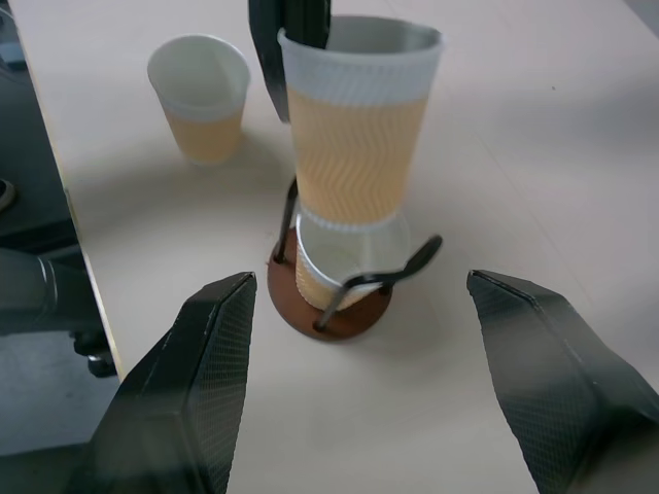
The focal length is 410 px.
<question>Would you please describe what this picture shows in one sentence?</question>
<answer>A robot's wrist view shows a pale tabletop with paper cups in cardboard-like sleeves, one of them in a brown-based holder with dark arms and another just above it, next to a dark gripper-like object.</answer>
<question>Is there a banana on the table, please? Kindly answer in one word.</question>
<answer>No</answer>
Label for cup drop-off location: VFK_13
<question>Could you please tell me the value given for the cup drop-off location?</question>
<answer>VFK_13</answer>
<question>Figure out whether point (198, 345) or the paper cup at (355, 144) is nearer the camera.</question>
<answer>Point (198, 345)</answer>
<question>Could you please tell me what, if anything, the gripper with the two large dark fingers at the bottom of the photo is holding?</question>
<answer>The gripper's fingers are open and are not holding anything.</answer>
